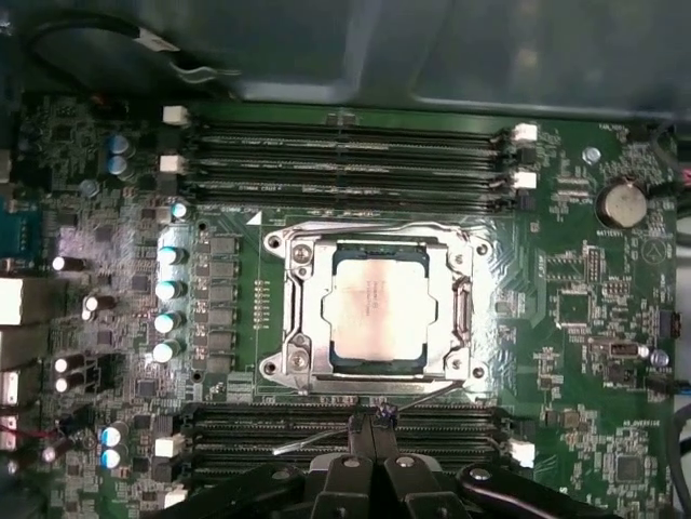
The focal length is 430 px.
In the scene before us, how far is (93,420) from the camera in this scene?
0.613ft

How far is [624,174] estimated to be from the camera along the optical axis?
0.203m

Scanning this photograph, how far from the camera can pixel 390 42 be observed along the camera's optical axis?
147 millimetres

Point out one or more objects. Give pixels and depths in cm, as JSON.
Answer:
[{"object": "green motherboard", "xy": [583, 281], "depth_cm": 20.1}, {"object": "metal-framed socket", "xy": [297, 314], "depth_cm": 18.8}, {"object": "cpu", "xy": [373, 308], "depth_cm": 18.7}]

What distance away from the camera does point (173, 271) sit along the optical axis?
0.624ft

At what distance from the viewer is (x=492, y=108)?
0.195 m

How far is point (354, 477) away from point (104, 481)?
5.85 inches

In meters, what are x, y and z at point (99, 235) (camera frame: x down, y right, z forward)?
(-0.013, -0.108, 0.188)

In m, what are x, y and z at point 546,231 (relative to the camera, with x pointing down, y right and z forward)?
(-0.016, 0.096, 0.201)

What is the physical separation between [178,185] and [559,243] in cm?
17.3

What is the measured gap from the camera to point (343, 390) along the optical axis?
0.630 feet

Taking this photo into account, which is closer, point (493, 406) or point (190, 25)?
point (190, 25)

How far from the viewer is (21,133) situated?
18.3 centimetres

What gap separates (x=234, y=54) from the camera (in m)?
0.161

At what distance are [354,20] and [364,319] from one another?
11.4 centimetres

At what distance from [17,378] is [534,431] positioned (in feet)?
0.703

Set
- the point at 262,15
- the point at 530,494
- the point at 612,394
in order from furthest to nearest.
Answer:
1. the point at 612,394
2. the point at 262,15
3. the point at 530,494

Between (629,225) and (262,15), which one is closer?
(262,15)
